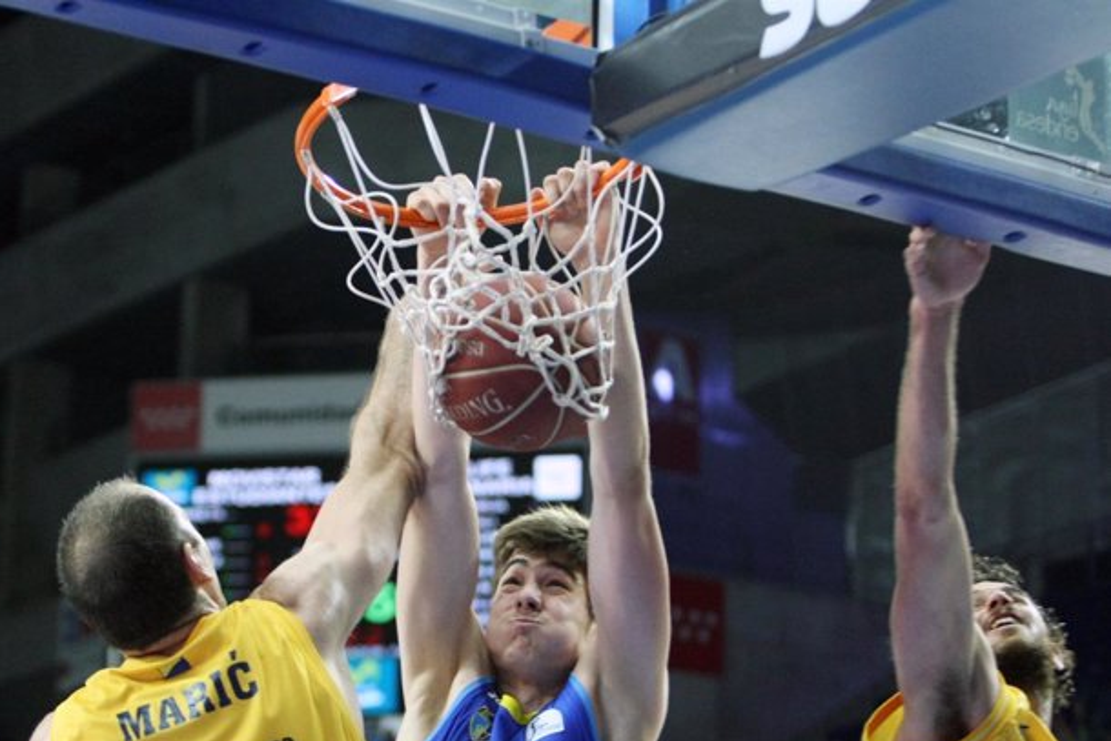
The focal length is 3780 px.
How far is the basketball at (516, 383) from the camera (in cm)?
685.3
